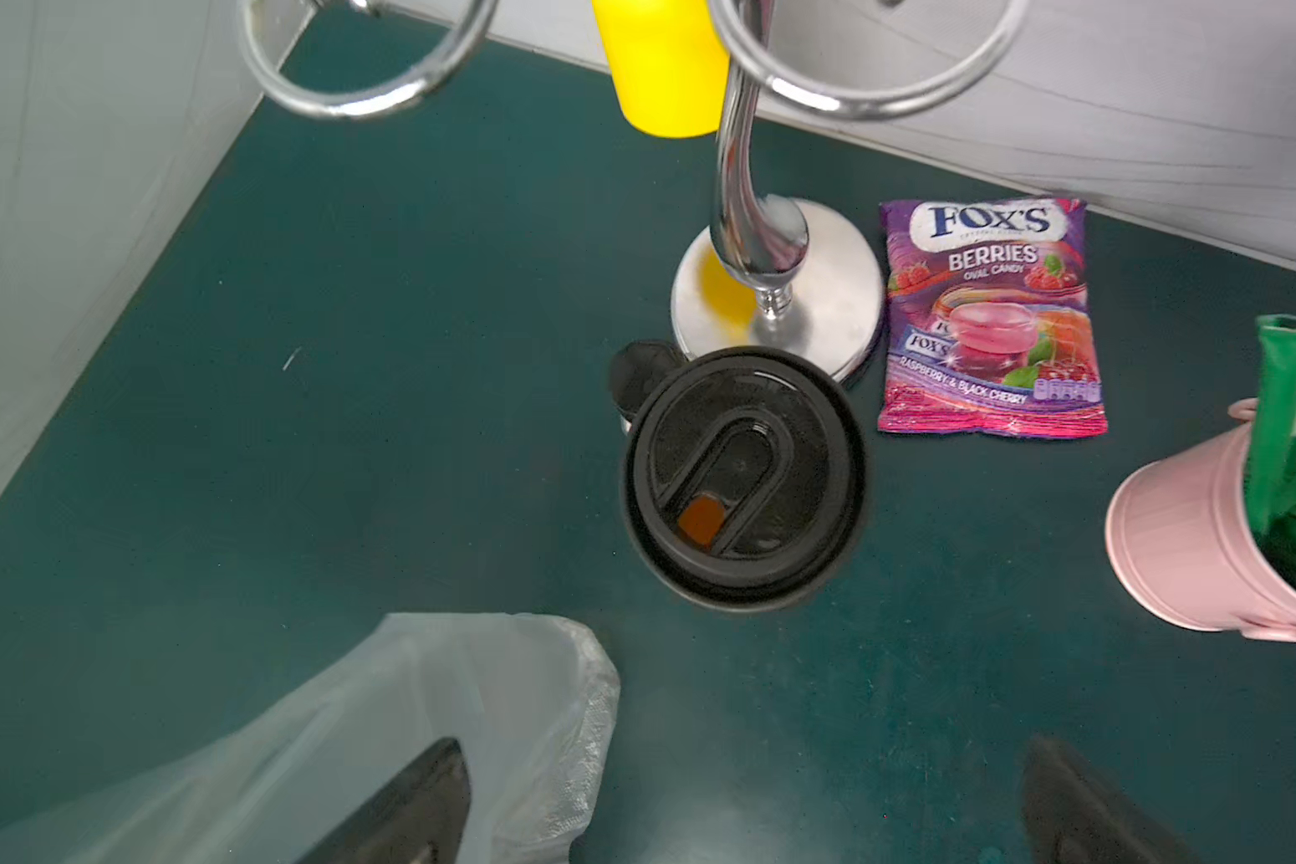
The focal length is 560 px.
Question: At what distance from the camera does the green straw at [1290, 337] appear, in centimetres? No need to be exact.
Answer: Approx. 18 centimetres

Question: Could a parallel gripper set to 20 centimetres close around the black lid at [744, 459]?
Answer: Yes

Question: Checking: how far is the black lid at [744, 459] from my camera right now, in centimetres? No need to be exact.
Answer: Approx. 19 centimetres

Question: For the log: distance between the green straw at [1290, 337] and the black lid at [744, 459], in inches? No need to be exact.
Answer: Approx. 7 inches

